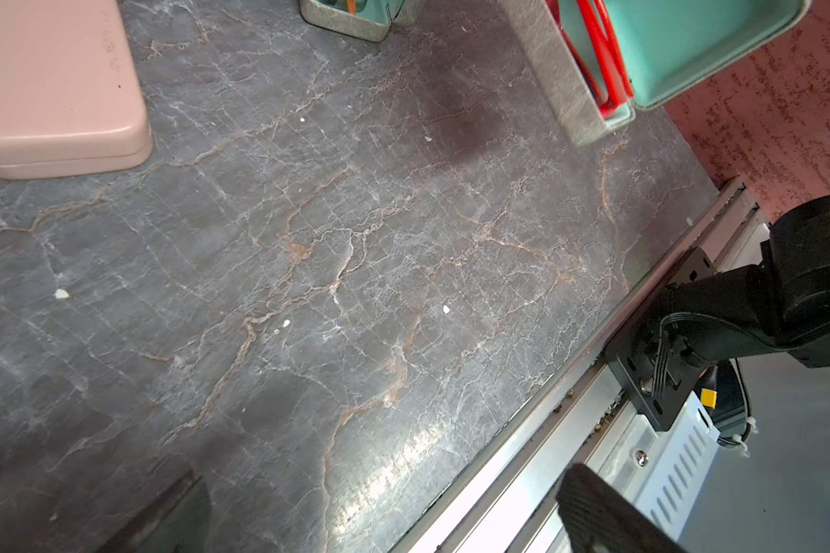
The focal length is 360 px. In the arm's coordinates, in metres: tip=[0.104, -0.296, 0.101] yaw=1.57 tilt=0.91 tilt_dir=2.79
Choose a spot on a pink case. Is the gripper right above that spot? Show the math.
Pink case: at (27, 57)
Spot straight below the gripper: (308, 459)
Error right in the image: about -0.137 m
Error up in the image: about 0.151 m
Image right, in the arm's axes = (cos(yaw), sin(yaw)) = (cos(1.57), sin(1.57)) = (0.001, 1.000)
Image up, in the arm's axes = (-sin(yaw), cos(yaw)) = (-1.000, 0.001)
Move = error right * image right + error up * image up = -0.137 * (0.001, 1.000) + 0.151 * (-1.000, 0.001) = (-0.151, -0.137) m
Goal = tip + move = (0.104, -0.296) + (-0.151, -0.137) = (-0.047, -0.433) m
Length of the move = sqrt((-0.151)^2 + (-0.137)^2) = 0.204 m
Lined up (within 0.02 m)? 0.204 >= 0.02, so no
